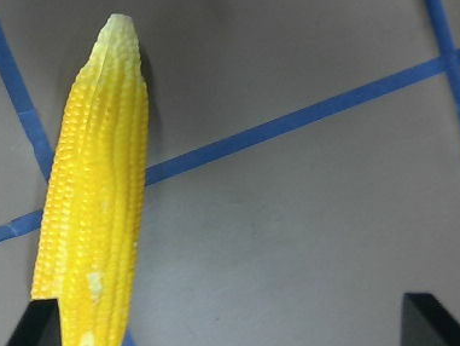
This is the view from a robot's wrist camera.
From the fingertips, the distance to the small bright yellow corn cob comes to 11.3 cm.
